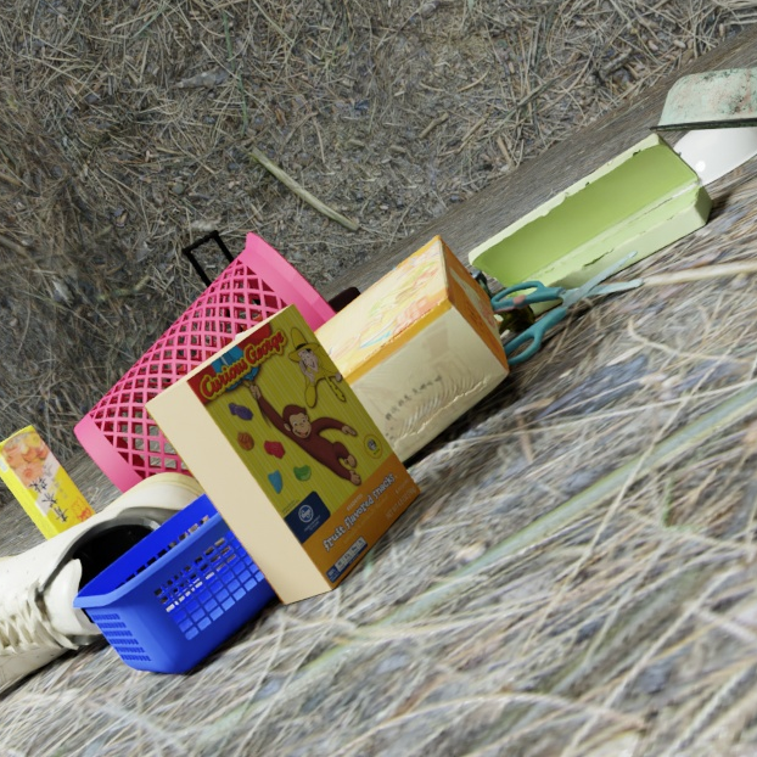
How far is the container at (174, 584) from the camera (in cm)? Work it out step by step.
Edges: (112, 646), (241, 545)
True size across the view ≈ 9.0 cm
Apparent size = √((241 - 112)² + (646 - 545)²) = 164 px
Focal length ≈ 1120 px
Distance = focal length × true size / apparent size = 1120 × 9.0 / 164 = 61.5 cm
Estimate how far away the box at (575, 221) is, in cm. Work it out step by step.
Edges: (503, 285), (690, 166)
True size across the view ≈ 17.6 cm
Apparent size = √((690 - 503)² + (285 - 166)²) = 222 px
Distance = focal length × true size / apparent size = 1120 × 17.6 / 222 = 88.8 cm
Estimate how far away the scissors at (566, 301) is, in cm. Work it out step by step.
Edges: (490, 300), (635, 257)
True size across the view ≈ 10.7 cm
Apparent size = √((635 - 490)² + (300 - 257)²) = 151 px
Distance = focal length × true size / apparent size = 1120 × 10.7 / 151 = 79.4 cm
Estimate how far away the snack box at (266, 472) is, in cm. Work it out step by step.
Edges: (216, 353), (358, 561)
True size across the view ≈ 13.3 cm
Apparent size = √((358 - 216)² + (561 - 353)²) = 252 px
Distance = focal length × true size / apparent size = 1120 × 13.3 / 252 = 59.1 cm
